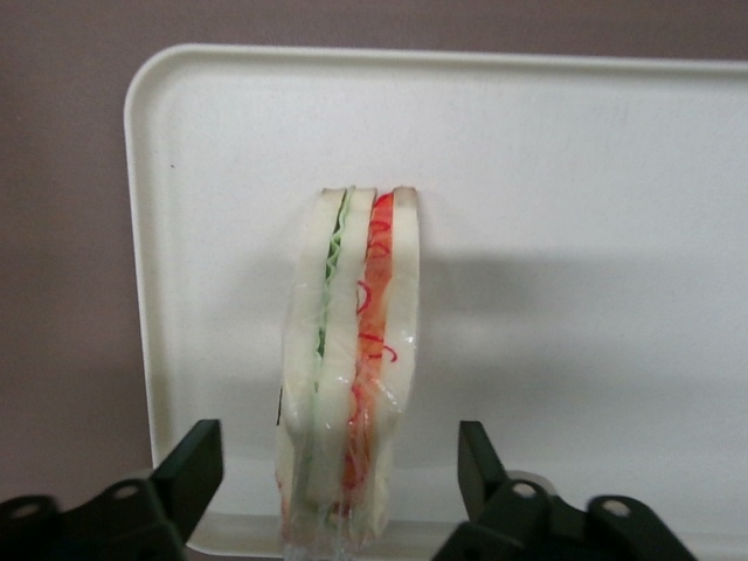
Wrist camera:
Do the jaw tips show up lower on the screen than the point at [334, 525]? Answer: no
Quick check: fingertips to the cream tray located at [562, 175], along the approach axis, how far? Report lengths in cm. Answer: 7.1
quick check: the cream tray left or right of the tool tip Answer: right
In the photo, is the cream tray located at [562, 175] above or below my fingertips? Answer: above
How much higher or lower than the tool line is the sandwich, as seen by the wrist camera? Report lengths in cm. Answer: up by 2.6
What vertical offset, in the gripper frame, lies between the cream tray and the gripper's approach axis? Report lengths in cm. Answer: up by 9.5
